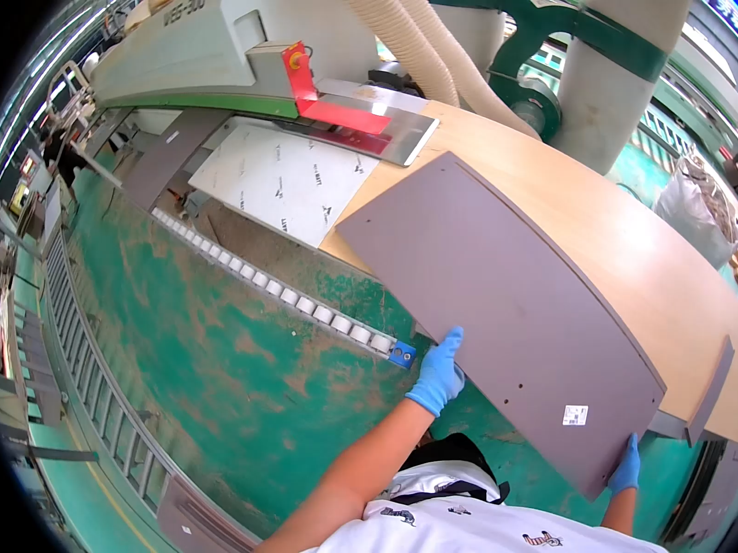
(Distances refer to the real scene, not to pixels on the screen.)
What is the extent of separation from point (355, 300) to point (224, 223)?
3.863 feet

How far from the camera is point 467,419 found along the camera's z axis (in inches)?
48.80

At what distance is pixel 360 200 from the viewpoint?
2.062 ft

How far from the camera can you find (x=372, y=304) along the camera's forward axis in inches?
58.39

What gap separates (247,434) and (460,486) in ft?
4.501

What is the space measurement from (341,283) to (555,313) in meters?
1.211

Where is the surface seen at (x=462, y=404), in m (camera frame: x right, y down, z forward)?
(0.460, 0.657, 1.273)

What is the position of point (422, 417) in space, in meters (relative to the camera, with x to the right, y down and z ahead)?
(0.081, 0.228, 0.408)

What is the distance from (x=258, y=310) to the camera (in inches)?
61.25

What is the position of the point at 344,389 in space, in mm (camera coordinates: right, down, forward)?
(-135, 572, 1350)

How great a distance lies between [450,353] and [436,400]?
8.3 cm

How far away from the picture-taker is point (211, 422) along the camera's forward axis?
1.353 meters

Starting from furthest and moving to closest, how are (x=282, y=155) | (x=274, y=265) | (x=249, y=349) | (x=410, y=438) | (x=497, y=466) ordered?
(x=274, y=265), (x=249, y=349), (x=497, y=466), (x=282, y=155), (x=410, y=438)

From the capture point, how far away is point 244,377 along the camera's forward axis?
1436 mm

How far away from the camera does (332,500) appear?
0.268m

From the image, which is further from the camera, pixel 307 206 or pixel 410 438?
pixel 307 206

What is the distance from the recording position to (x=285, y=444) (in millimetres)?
1310

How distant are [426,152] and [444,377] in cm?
54.3

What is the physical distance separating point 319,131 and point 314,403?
1.259 meters

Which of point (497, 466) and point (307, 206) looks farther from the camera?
point (497, 466)

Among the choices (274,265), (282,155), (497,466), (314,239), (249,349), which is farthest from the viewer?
(274,265)

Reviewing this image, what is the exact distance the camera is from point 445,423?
1.251 metres
